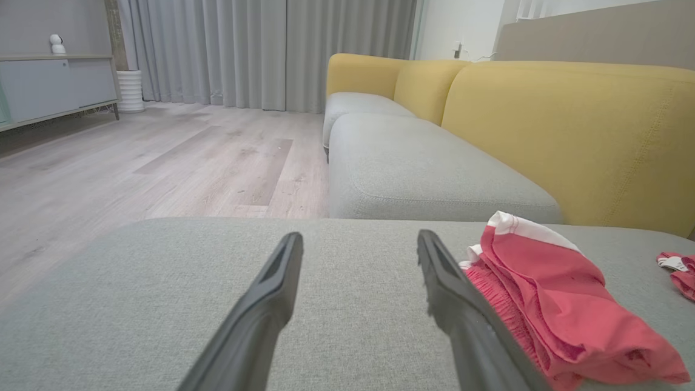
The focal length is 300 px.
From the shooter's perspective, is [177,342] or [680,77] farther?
[680,77]

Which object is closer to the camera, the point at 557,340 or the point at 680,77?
the point at 557,340

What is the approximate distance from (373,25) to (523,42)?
236.2 centimetres

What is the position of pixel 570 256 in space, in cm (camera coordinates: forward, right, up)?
(26.3, 21.0, -5.7)

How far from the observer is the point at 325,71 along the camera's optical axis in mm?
3634

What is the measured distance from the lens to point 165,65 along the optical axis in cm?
348.3

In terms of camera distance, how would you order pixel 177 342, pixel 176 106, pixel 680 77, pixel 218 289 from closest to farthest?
1. pixel 177 342
2. pixel 218 289
3. pixel 680 77
4. pixel 176 106

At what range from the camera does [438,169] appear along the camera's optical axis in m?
0.78

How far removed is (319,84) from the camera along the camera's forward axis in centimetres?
369.1

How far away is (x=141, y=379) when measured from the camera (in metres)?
0.21

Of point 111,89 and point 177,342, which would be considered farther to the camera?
point 111,89

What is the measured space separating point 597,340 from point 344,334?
193 mm

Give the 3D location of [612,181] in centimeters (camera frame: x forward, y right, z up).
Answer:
(65.3, 61.7, 3.4)

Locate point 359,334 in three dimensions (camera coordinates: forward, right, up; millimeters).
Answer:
(253, 11, -122)

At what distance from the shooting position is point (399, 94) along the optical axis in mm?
2607

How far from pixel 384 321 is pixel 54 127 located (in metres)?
2.99

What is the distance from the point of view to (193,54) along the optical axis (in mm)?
3459

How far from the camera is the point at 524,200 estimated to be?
0.71 m

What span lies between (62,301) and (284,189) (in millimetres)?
1238

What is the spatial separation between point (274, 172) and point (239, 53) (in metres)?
2.45

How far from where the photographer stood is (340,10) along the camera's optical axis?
339.9 centimetres

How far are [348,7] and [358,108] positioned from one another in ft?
7.24

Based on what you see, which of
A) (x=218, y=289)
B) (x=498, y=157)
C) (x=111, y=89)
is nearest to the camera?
(x=218, y=289)
